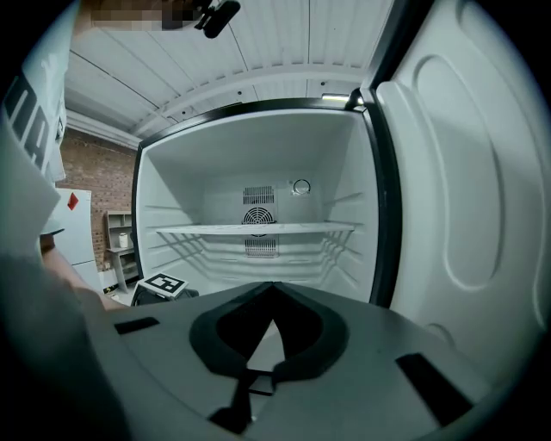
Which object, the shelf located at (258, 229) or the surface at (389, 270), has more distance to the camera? the shelf located at (258, 229)
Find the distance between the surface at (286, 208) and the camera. approx. 353 mm
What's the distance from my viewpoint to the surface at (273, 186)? approx. 354 mm
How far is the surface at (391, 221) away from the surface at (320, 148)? approx. 174 mm
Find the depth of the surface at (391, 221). approx. 97 mm
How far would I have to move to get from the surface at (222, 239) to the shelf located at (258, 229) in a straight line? approx. 228 mm
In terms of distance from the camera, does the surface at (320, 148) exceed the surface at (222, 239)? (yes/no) no
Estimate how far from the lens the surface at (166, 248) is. approx. 230 mm
